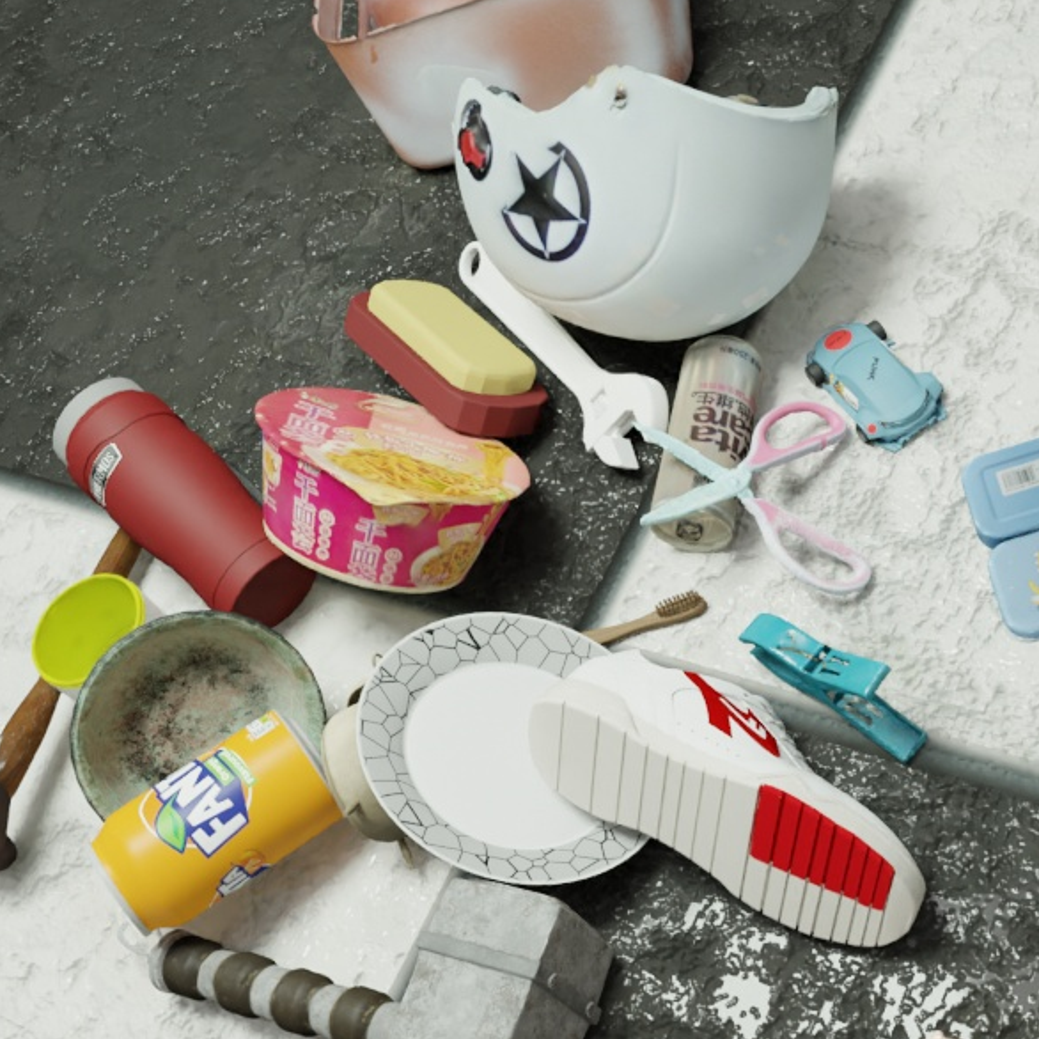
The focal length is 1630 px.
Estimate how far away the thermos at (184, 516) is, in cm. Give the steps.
Edge pixels: (74, 395), (291, 613)
Physical span across the view: about 21.4 cm
Span in pixels = sqrt((291 - 74)^2 + (613 - 395)^2) = 308 px
Distance = focal length * physical span / span in pixels = 1630 * 21.4 / 308 = 113.3 cm
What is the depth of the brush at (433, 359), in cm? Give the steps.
Edge pixels: (366, 291), (532, 433)
Physical span across the view: about 15.2 cm
Span in pixels = sqrt((532 - 366)^2 + (433 - 291)^2) = 218 px
Distance = focal length * physical span / span in pixels = 1630 * 15.2 / 218 = 113.7 cm
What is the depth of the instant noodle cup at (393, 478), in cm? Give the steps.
Edge pixels: (261, 486), (529, 486)
Physical span across the view: about 17.3 cm
Span in pixels = 529 - 261 = 268 px
Distance = focal length * physical span / span in pixels = 1630 * 17.3 / 268 = 105.2 cm
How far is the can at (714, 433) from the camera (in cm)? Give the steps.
Edge pixels: (724, 334), (688, 551)
Physical span across the view: about 14.0 cm
Span in pixels = sqrt((724 - 688)^2 + (551 - 334)^2) = 220 px
Distance = focal length * physical span / span in pixels = 1630 * 14.0 / 220 = 103.7 cm
